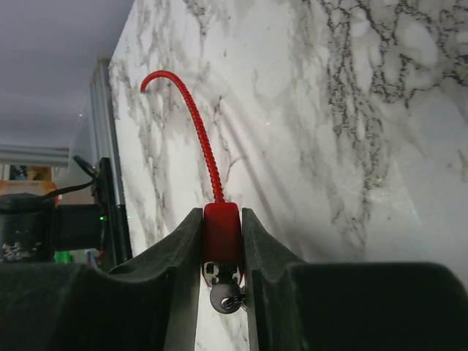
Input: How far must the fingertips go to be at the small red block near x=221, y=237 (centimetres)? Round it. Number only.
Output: 2
